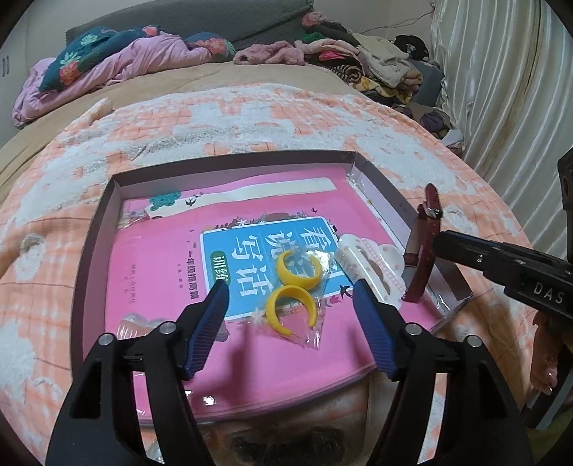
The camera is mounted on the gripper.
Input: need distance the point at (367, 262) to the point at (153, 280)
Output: 6.7 inches
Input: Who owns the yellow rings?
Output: I can't tell from the photo who owns them.
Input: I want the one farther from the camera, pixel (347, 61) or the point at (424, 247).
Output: pixel (347, 61)
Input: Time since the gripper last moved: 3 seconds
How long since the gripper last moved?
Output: The gripper last moved 3 seconds ago.
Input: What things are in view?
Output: I can see a pink-lined box holding yellow rings in a clear bag, a blue card, a white object and a dark reddish object, plus a bed, a pile of clothes, a curtain and black gripper fingers.
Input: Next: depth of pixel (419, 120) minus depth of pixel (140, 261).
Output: 38.9 inches
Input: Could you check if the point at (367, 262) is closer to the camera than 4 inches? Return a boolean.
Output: false
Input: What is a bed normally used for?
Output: A bed is normally used for sleeping or resting.
